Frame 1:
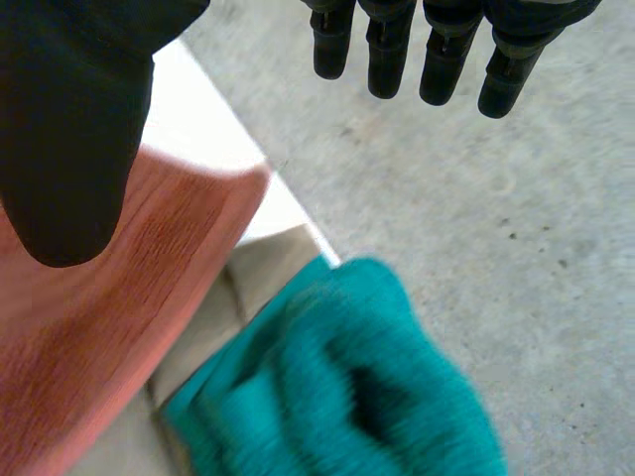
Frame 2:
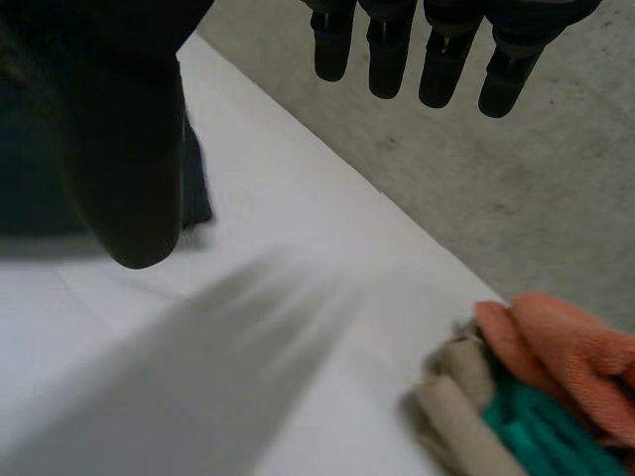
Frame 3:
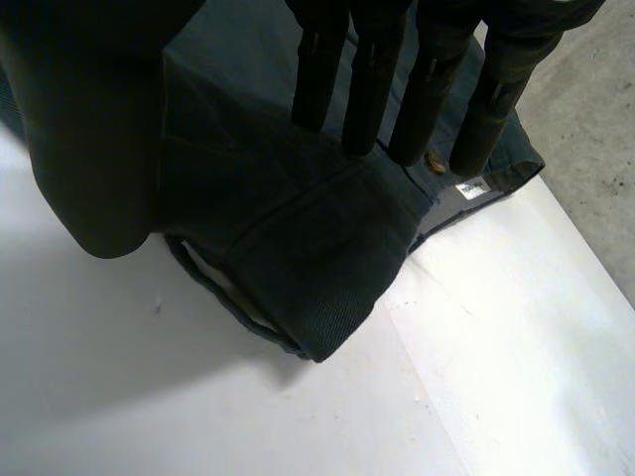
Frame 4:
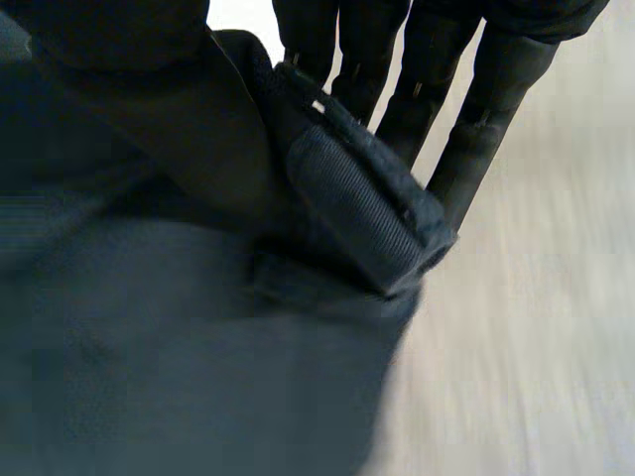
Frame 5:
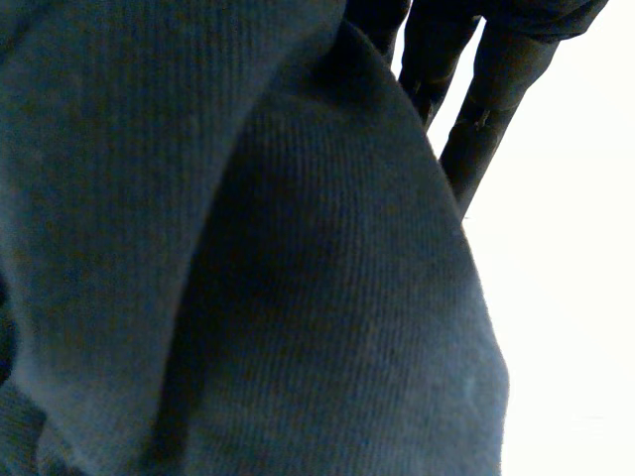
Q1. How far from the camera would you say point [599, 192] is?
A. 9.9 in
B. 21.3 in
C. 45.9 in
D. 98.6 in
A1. B.

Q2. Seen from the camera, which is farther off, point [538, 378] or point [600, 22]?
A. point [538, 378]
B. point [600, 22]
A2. B.

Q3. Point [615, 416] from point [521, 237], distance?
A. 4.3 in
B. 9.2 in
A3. B.

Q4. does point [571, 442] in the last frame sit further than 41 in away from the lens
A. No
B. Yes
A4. A.

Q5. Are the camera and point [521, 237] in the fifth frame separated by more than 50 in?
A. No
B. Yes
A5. A.

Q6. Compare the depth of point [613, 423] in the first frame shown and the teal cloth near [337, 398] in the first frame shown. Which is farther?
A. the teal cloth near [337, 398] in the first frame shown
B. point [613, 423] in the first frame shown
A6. B.

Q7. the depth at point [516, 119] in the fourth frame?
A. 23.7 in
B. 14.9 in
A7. A.

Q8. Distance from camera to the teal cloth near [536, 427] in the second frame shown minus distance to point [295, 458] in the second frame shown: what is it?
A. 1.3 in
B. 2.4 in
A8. A.

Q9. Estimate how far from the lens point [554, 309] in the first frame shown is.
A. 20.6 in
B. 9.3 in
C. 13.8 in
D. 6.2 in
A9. A.

